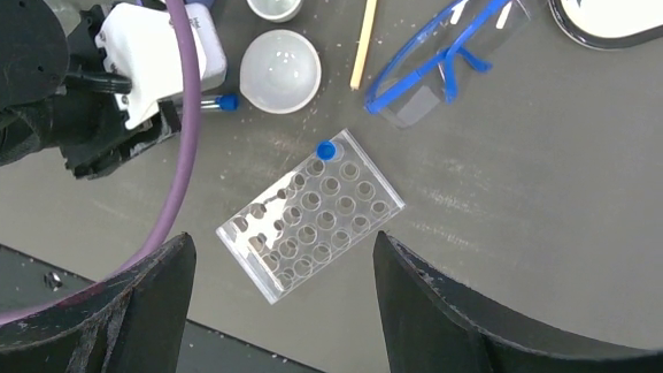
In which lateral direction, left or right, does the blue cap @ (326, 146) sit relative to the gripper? right
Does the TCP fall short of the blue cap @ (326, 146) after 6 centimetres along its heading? yep
